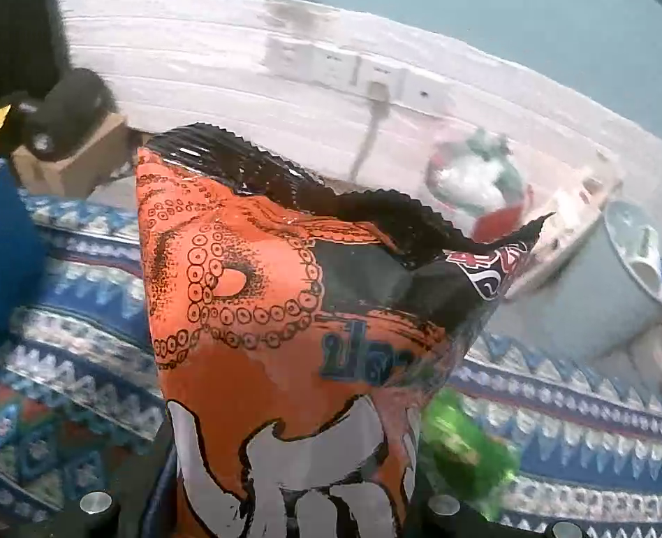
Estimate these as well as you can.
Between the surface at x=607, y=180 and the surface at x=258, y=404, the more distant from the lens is the surface at x=607, y=180.
